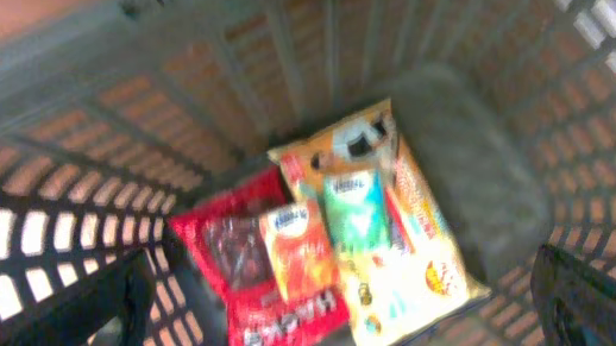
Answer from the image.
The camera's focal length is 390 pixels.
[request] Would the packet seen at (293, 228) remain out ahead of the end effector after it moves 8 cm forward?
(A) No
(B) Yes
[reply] B
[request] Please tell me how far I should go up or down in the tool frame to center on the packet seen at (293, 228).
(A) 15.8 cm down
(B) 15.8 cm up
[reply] A
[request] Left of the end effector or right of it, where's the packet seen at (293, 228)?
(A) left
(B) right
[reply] A
